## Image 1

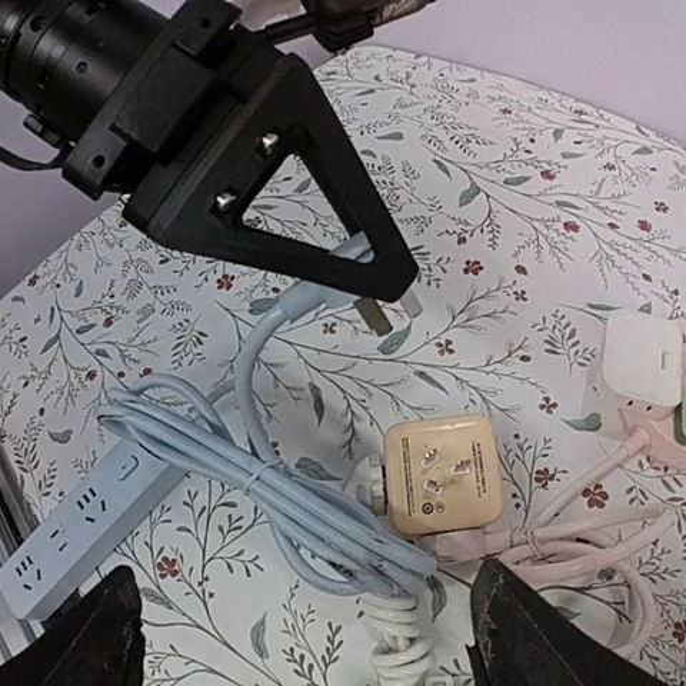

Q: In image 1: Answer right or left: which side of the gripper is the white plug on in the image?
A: right
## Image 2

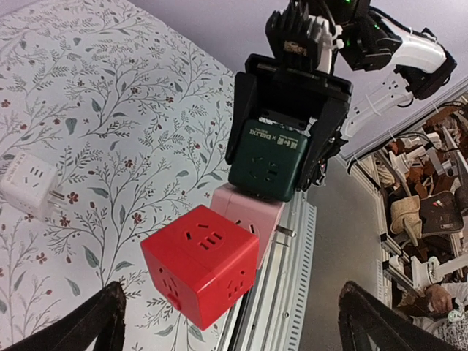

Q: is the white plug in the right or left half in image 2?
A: left
